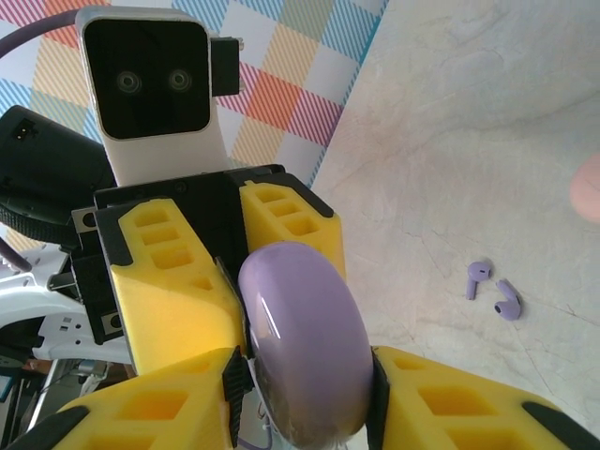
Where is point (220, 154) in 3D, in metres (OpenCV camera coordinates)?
(-0.033, -0.032, 0.164)

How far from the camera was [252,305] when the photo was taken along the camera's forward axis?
3.30 inches

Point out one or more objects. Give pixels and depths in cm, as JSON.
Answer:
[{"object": "earbuds", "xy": [507, 303], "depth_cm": 26.1}, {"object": "desk", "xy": [469, 141], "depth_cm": 35.6}]

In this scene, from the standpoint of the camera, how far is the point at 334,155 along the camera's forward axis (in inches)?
26.02

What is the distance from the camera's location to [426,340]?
0.33 metres

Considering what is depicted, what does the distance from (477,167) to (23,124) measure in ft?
1.14

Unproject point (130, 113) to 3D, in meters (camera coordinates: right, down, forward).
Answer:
(-0.061, -0.042, 0.136)

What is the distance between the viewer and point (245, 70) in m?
0.68

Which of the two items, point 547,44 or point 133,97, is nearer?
point 133,97

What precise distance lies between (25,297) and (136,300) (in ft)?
1.12

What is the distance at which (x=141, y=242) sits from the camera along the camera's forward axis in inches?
4.25

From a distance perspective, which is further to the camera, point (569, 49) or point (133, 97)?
point (569, 49)

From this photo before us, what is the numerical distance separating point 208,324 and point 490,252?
10.75 inches

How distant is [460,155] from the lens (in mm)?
361

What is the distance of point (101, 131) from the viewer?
136mm

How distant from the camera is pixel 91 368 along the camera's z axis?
38.95 inches

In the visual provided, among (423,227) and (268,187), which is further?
(423,227)

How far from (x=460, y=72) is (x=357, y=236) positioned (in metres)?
0.23
